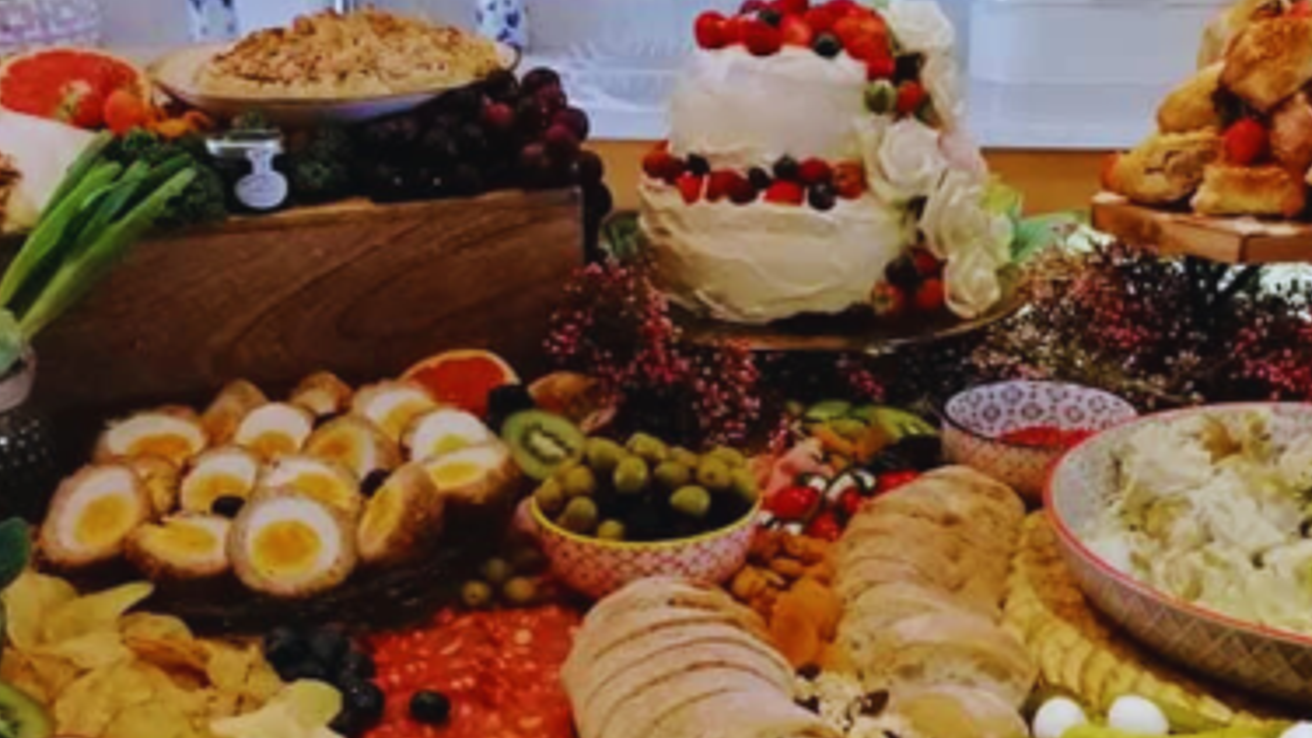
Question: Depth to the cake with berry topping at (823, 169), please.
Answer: 5.3 feet

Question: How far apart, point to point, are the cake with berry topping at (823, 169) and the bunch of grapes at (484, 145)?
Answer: 0.8 feet

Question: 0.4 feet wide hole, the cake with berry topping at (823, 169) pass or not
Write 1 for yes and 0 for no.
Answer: 0

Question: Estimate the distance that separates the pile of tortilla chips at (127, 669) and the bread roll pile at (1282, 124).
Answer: 2.6 feet

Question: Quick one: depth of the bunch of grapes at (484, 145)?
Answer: 5.1 feet

